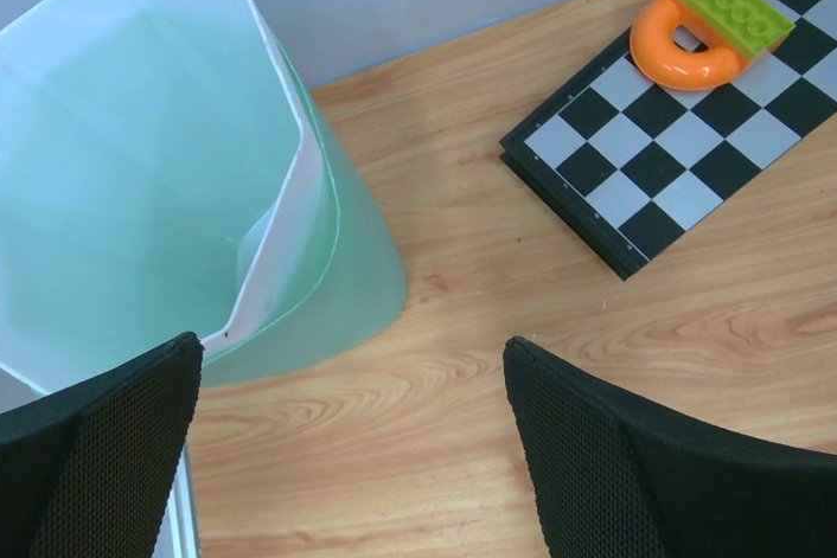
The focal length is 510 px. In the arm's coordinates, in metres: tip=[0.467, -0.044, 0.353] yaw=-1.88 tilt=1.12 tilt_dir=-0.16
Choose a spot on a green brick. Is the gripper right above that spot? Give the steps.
Green brick: pixel (740, 15)
Where the gripper would land: (460, 379)
Error right in the image: about 0.222 m
Error up in the image: about 0.266 m
Image right, in the arm's axes = (cos(yaw), sin(yaw)) = (cos(-1.88), sin(-1.88)) = (-0.304, -0.953)
Image up, in the arm's axes = (-sin(yaw), cos(yaw)) = (0.953, -0.304)
Move = error right * image right + error up * image up = 0.222 * (-0.304, -0.953) + 0.266 * (0.953, -0.304) = (0.186, -0.292) m
New position = tip + move = (0.467, -0.044) + (0.186, -0.292) = (0.653, -0.336) m
Distance to move = sqrt(0.186^2 + (-0.292)^2) = 0.346 m
Lined up (within 0.02 m)? 0.346 >= 0.02, so no
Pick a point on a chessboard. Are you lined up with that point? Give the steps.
Chessboard: pixel (631, 152)
Where the gripper would land: (460, 379)
Error right in the image: about 0.147 m
Error up in the image: about 0.181 m
Image right, in the arm's axes = (cos(yaw), sin(yaw)) = (cos(-1.88), sin(-1.88)) = (-0.304, -0.953)
Image up, in the arm's axes = (-sin(yaw), cos(yaw)) = (0.953, -0.304)
Move = error right * image right + error up * image up = 0.147 * (-0.304, -0.953) + 0.181 * (0.953, -0.304) = (0.128, -0.195) m
New position = tip + move = (0.467, -0.044) + (0.128, -0.195) = (0.595, -0.239) m
Distance to move = sqrt(0.128^2 + (-0.195)^2) = 0.233 m
Lined up (within 0.02 m)? 0.233 >= 0.02, so no
